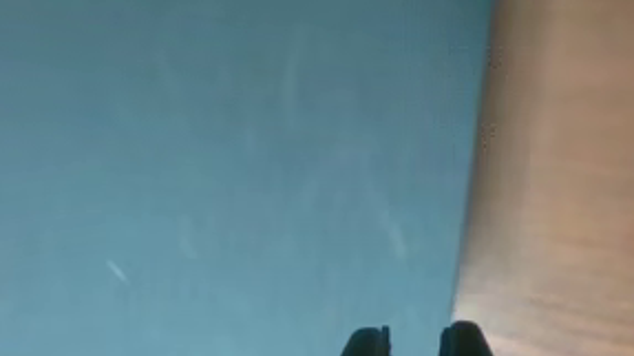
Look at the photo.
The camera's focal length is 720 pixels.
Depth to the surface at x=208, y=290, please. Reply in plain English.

The range from the camera to the surface at x=208, y=290 is 21.7 centimeters.

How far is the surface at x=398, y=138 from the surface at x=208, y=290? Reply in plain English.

The actual distance between the surface at x=398, y=138 and the surface at x=208, y=290 is close to 7.1 centimeters.

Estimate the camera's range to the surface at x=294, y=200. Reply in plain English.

The surface at x=294, y=200 lies at roughly 20.9 centimeters from the camera.

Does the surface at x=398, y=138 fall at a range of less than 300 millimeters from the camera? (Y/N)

Y

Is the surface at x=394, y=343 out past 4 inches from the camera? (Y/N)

Y

